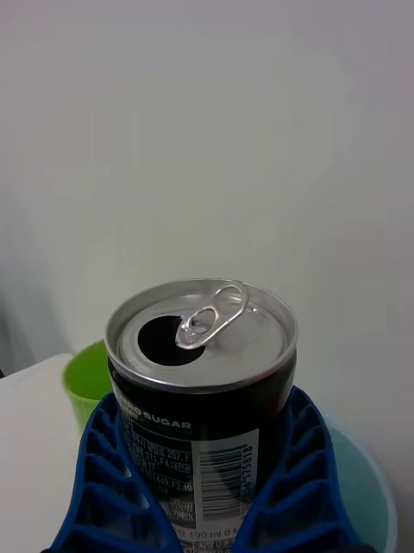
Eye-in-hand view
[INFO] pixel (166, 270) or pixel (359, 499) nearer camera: pixel (359, 499)
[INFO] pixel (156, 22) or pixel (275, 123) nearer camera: pixel (275, 123)
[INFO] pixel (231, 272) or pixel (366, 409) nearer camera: pixel (366, 409)
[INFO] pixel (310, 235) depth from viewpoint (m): 0.304
